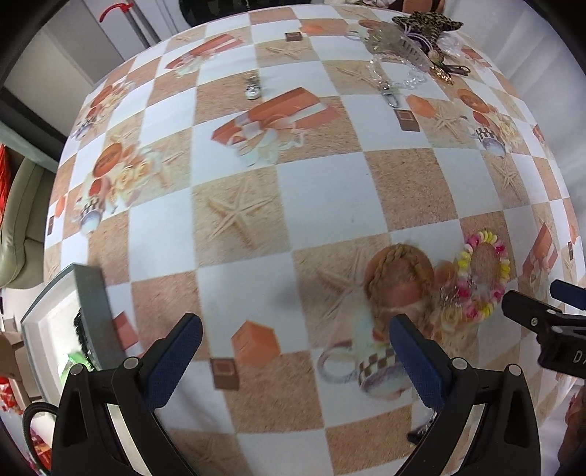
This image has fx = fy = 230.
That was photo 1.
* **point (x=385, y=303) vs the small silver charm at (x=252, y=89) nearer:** point (x=385, y=303)
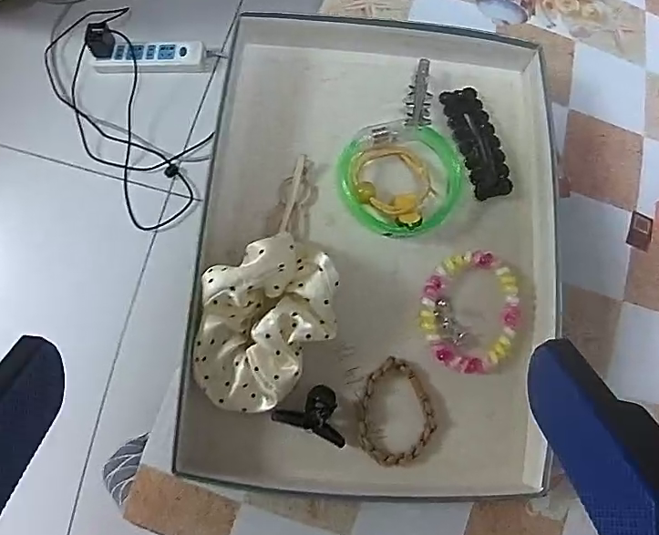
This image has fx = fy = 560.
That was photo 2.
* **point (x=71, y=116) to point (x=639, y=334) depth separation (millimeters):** 604
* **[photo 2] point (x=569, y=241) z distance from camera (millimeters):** 350
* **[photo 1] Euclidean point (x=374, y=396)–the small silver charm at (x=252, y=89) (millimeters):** 263
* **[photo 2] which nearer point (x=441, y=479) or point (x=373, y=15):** point (x=441, y=479)
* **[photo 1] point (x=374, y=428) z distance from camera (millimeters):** 118
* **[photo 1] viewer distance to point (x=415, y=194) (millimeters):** 144
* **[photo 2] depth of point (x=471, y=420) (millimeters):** 322
